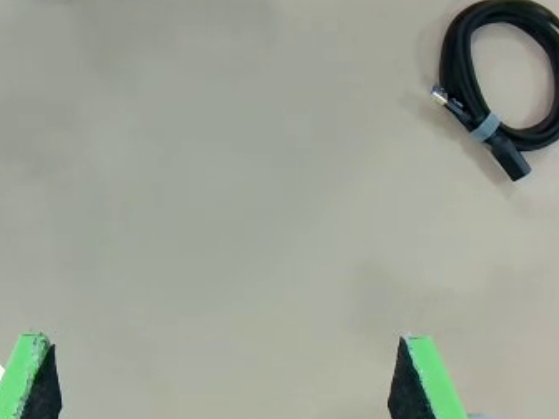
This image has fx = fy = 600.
3D dist the spot at pixel (x=162, y=40) to the spot at pixel (x=365, y=42) - 151 millimeters.
est. distance the spot at pixel (x=534, y=371) to the spot at pixel (x=466, y=69) - 233 millimeters.
the spot at pixel (x=534, y=371) range from camera - 425 millimeters.
depth of the spot at pixel (x=534, y=359) - 426 millimeters.
